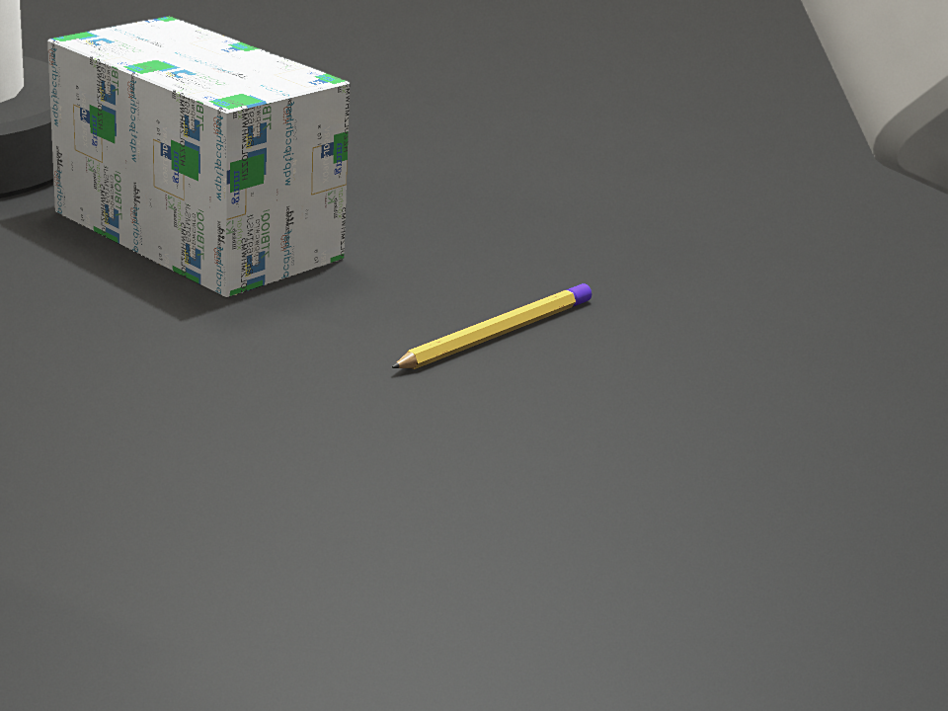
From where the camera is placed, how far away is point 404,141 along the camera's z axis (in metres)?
0.894

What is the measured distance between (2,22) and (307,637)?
1.314 ft

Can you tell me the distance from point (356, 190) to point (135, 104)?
0.143 m

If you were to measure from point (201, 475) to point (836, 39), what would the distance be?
308mm

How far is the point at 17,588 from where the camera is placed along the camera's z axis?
1.700ft

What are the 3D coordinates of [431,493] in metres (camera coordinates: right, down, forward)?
(-0.014, 0.046, 0.582)

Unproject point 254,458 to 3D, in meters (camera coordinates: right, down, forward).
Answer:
(-0.074, 0.035, 0.595)

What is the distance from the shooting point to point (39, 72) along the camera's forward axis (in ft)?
2.771

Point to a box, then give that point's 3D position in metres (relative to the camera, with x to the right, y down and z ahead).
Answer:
(199,151), at (-0.108, -0.080, 0.693)

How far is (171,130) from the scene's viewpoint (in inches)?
27.66

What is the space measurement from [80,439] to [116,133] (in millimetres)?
178

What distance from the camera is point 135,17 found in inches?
41.97

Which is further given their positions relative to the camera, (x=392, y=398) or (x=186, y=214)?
(x=186, y=214)

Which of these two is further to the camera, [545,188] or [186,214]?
[545,188]

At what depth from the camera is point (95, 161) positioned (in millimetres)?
746

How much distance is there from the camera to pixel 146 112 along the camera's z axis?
71.0 cm

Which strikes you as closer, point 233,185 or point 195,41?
point 233,185

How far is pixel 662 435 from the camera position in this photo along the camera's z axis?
62.8 centimetres
